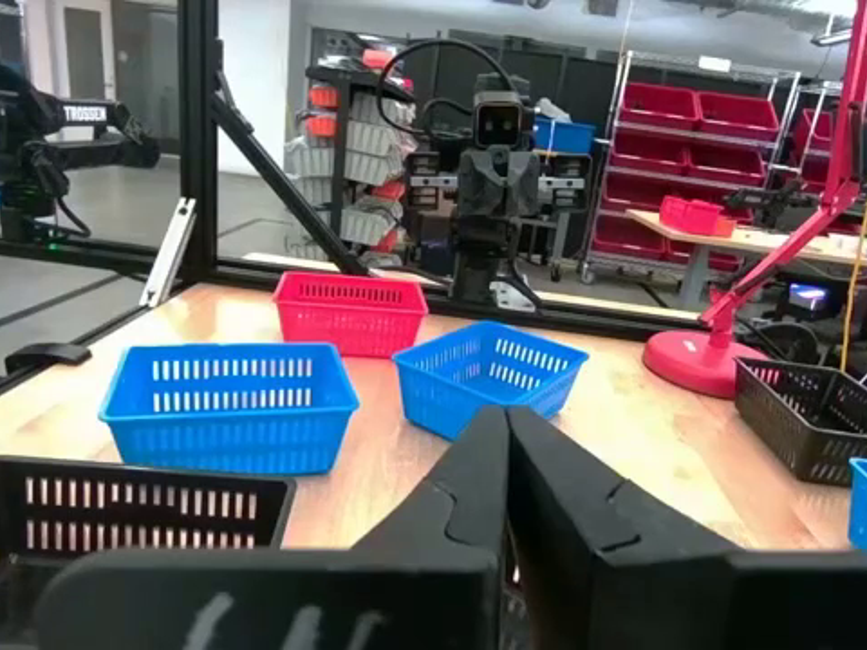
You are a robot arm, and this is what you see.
Does the blue basket at <215, 417> fall inside the right half of the frame?

no

Say someone nudges the blue basket at <215, 417> straight away from the middle of the picture. Would it slide right or left?

left

